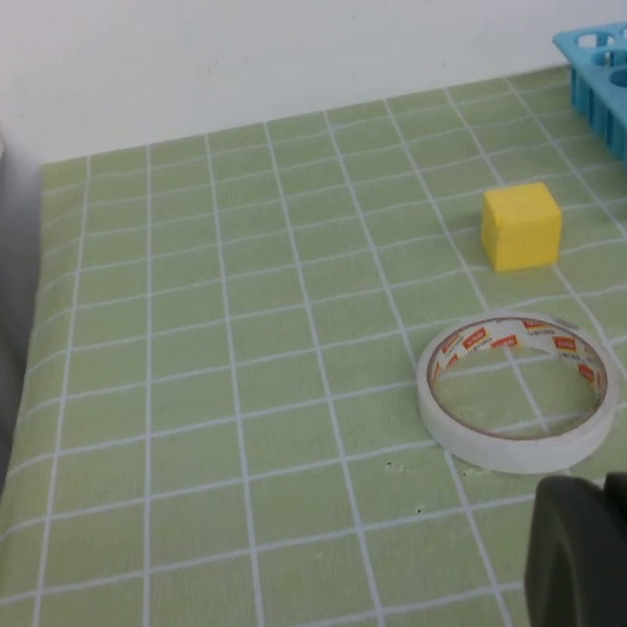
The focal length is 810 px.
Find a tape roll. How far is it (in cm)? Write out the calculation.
Location: (500, 452)
Edges: (418, 392), (618, 392)
Span in pixels = 618 - 418 = 200 px
True span ≈ 9.3 cm
Depth = focal length * true span / span in pixels = 810 * 9.3 / 200 = 37.7 cm
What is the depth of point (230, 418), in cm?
43.4
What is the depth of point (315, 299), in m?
0.500
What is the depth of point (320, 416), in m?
0.425
